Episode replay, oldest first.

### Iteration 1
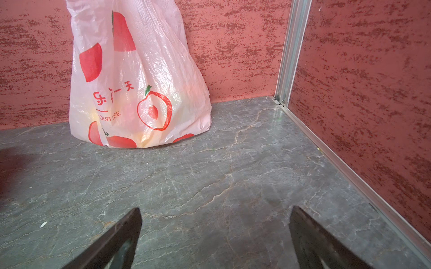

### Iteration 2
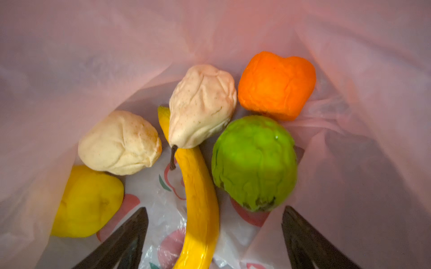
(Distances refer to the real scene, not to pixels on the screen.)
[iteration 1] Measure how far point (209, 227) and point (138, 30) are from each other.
Straight line: 30.4 centimetres.
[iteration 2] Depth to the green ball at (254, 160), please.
That's 10.1 centimetres.
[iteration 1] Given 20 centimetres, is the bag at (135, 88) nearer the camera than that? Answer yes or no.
no
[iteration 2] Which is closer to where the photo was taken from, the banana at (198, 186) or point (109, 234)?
The nearer one is the banana at (198, 186).
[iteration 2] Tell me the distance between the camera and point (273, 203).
The camera is 9.9 centimetres from point (273, 203).
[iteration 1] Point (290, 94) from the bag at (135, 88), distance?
It's about 43.1 centimetres.
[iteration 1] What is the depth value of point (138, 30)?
Roughly 25.3 centimetres from the viewpoint.
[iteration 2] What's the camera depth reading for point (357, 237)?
The camera is 12.6 centimetres from point (357, 237).
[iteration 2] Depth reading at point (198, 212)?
The depth is 13.7 centimetres.
